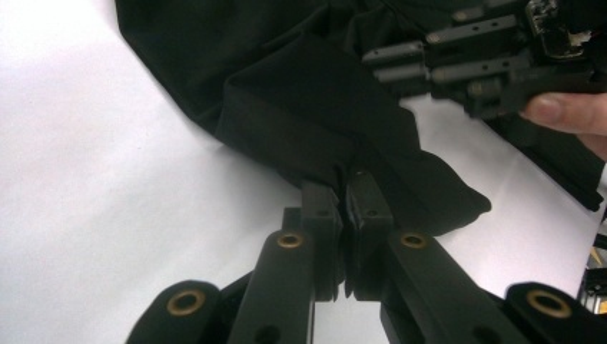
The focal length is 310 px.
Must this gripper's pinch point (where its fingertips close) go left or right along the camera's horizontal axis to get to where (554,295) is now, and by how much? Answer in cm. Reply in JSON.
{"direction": "right", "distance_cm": 3.6}

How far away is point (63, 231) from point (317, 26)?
184 mm

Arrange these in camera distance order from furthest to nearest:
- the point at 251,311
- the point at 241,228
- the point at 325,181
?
the point at 241,228
the point at 325,181
the point at 251,311

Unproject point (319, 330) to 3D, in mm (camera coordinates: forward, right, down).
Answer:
(147, 8, 75)

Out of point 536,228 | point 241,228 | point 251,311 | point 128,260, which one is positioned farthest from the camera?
point 536,228

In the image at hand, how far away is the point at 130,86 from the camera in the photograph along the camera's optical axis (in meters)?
0.159

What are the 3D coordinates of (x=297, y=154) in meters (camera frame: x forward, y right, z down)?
(0.119, -0.003, -0.007)

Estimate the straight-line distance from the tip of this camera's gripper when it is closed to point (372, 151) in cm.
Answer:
4.4

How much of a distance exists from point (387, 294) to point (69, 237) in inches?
4.95

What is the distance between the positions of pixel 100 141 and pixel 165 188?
37 millimetres

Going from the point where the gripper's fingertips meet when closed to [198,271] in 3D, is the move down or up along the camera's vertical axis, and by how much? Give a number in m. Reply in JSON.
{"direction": "down", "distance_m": 0.037}

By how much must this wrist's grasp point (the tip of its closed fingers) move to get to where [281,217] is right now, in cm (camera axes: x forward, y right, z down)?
(4.9, -2.1, 1.6)

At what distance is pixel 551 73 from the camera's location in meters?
0.155

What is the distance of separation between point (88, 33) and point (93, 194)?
9.0 cm

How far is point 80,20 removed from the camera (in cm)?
16.3

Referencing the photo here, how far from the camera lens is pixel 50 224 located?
0.408 ft

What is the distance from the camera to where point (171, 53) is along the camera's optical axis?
0.172 m

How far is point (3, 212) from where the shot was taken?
0.120 meters

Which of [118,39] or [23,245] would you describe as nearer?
[23,245]

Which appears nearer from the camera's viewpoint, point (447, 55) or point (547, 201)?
point (447, 55)

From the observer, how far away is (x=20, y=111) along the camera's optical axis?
136mm

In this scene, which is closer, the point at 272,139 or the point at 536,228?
the point at 272,139

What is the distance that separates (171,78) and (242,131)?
6.5 cm

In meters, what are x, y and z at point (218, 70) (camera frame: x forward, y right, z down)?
(0.178, -0.049, -0.058)

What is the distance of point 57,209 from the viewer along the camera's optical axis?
0.127 meters

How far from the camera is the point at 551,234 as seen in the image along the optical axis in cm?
24.1

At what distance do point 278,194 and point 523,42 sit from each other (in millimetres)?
163
